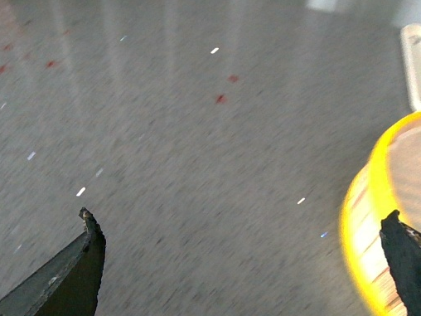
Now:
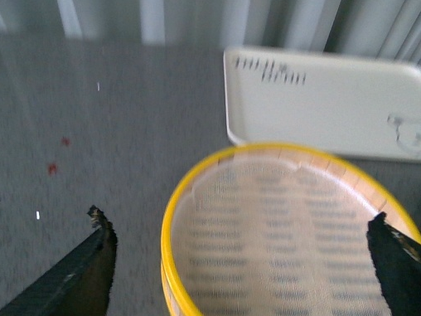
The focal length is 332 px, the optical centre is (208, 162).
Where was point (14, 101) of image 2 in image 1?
[185, 37]
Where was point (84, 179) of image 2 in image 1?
[253, 115]
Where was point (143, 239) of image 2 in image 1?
[318, 186]
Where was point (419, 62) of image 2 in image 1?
out of view
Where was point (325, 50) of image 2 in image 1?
out of view
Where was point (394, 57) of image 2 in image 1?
out of view
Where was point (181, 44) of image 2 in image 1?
[352, 13]
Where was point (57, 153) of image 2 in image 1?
[225, 87]
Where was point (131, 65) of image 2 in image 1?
[297, 25]
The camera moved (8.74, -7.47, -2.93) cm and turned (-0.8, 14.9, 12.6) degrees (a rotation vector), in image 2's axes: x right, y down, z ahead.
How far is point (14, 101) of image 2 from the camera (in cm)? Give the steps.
In image 1: (185, 37)
Lens distortion: small
Without the rotation = (185, 37) rotated by (0.8, -14.9, -12.6) degrees = (65, 42)
Shift in y = 42 - 101 = -59 px
Pixels from centre = 42 - 162 = -120 px
Depth = (focal length * move down - pixels from centre * move ahead) / shift = (332 * (-7.47) - (-120) * (-2.93)) / (-59) = (-2480.04 - 351.6) / (-59) = -2831.64 / (-59) = 48.0 cm
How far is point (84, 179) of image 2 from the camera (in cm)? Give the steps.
In image 1: (253, 115)
Lens distortion: small
Without the rotation = (253, 115) rotated by (0.8, -14.9, -12.6) degrees = (155, 111)
Shift in x = 155 - 84 = 71 px
Pixels from centre = 155 - 208 = -53 px
Depth = (focal length * move right - pixels from centre * move ahead) / shift = (332 * 8.74 - (-53) * (-2.93)) / 71 = (2901.68 - 155.29) / 71 = 2746.39 / 71 = 38.7 cm
